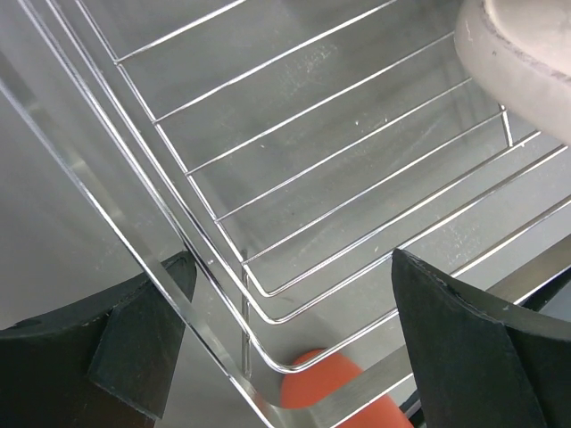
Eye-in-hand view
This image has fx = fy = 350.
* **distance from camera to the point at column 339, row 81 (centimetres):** 21.3
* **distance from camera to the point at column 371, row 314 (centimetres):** 27.3
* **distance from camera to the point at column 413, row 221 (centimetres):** 25.8
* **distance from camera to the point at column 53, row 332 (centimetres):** 6.6
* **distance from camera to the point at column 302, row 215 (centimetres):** 23.1
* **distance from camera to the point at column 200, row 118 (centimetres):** 19.6
